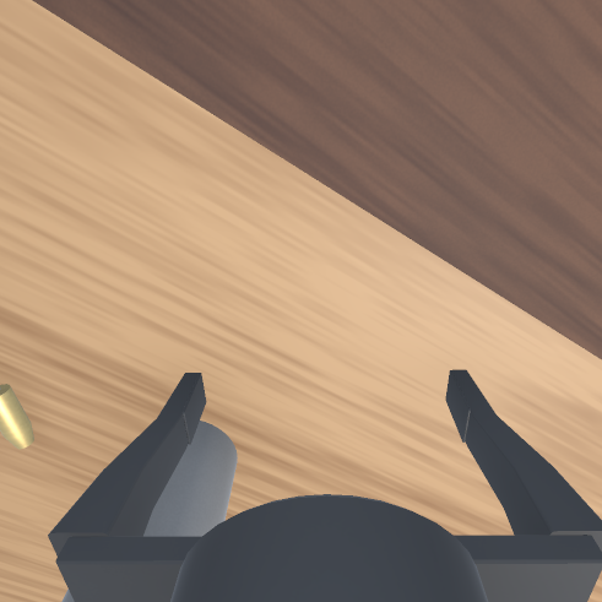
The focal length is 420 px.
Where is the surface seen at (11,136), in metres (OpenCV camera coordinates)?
(-0.082, -0.046, 0.120)

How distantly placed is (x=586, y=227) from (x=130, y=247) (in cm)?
14.3

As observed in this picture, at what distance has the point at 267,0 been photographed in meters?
0.104

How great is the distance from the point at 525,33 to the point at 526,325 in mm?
89

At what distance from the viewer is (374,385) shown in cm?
15.5

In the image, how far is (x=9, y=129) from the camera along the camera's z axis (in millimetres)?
119

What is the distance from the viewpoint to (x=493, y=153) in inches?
4.65

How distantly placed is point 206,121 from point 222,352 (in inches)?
3.00

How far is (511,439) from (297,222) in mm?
87

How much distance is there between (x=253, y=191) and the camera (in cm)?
12.5

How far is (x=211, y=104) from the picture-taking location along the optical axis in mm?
115

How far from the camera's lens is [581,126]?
0.375 ft

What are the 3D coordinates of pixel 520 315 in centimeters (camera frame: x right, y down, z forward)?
(7.5, 0.5, 14.0)

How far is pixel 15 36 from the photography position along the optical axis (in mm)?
109
